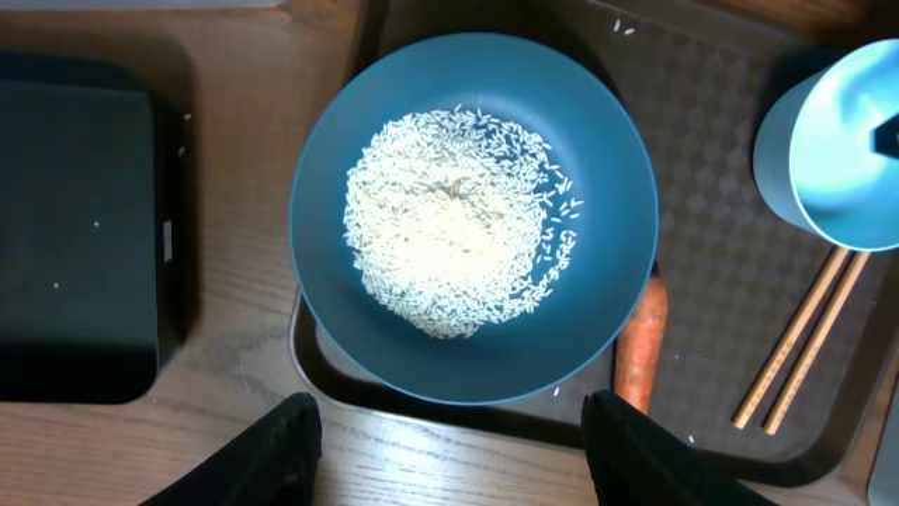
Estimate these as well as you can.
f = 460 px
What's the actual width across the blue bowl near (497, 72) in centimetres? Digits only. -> 20.5
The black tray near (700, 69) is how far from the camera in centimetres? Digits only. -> 29.1
